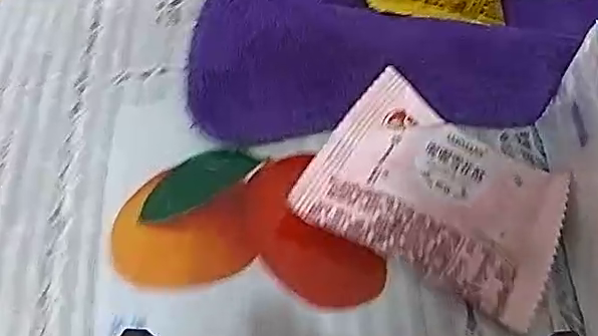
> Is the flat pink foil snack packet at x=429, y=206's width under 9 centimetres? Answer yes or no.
yes
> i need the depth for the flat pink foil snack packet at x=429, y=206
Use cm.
17.5
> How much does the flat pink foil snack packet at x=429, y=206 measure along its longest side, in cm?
7.7
